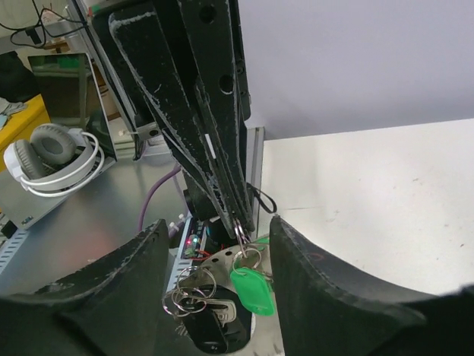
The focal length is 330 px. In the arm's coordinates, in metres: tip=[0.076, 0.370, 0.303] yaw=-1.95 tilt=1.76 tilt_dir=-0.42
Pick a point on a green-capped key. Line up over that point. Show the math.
Green-capped key: pixel (251, 285)
Where the gripper would land: (234, 268)
Error right in the image ≈ 0.008 m
Error up in the image ≈ -0.009 m
Image right, in the arm's axes = (cos(yaw), sin(yaw)) = (cos(-1.95), sin(-1.95)) = (-0.370, -0.929)
Image up, in the arm's axes = (-sin(yaw), cos(yaw)) = (0.929, -0.370)
Move = error right · image right + error up · image up = 0.008 · (-0.370, -0.929) + (-0.009) · (0.929, -0.370) = (-0.011, -0.004) m
New position = tip + move = (0.076, 0.370) + (-0.011, -0.004) = (0.065, 0.366) m
Length of the move = √((-0.011)² + (-0.004)²) = 0.012 m
Lined up already (within 0.02 m)? 0.012 < 0.02, so yes
